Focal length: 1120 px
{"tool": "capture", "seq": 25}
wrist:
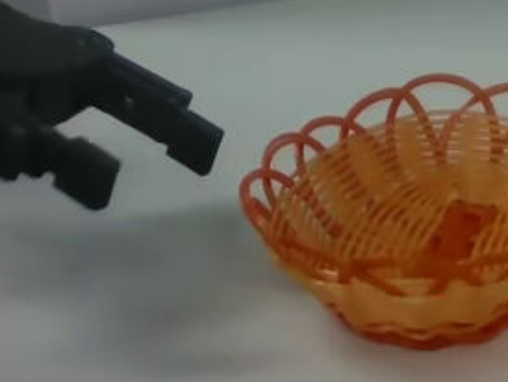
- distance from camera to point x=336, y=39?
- 71.9 centimeters
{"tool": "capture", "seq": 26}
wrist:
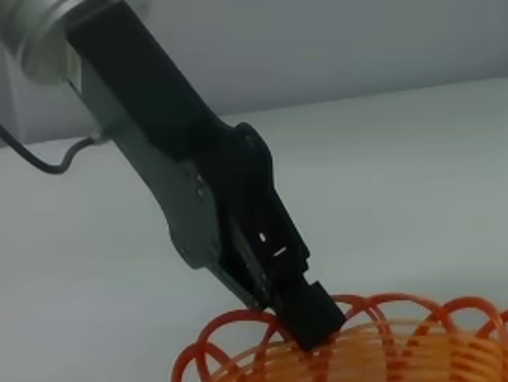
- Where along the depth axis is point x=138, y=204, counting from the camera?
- 64.8 centimeters
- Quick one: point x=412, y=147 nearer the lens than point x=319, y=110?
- yep
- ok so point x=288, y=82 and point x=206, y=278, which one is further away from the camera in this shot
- point x=288, y=82
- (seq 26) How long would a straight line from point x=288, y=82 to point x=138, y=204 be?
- 23.4 centimeters
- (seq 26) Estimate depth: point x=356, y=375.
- 39.6 centimeters
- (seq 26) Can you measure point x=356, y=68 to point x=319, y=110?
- 5.2 centimeters
